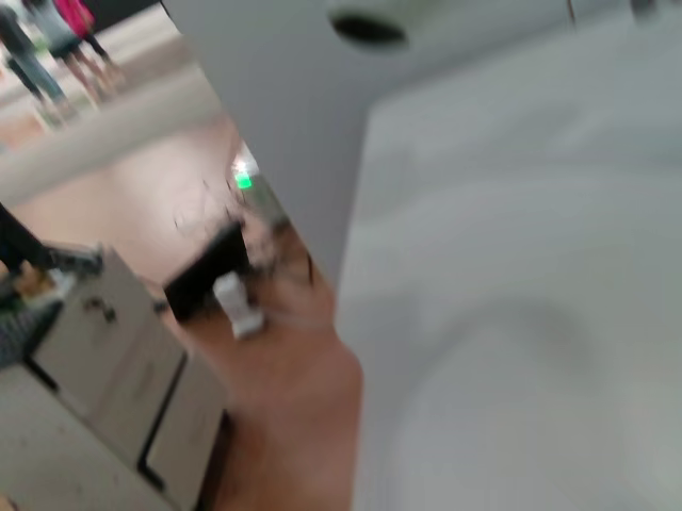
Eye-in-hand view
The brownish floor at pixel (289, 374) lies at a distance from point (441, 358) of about 1.106 metres.
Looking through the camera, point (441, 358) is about 0.330 metres away.
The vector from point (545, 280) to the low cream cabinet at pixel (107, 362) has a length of 0.944 metres.
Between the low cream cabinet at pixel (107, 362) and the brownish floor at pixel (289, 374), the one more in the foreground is the low cream cabinet.
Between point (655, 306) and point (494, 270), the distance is 0.091 metres.
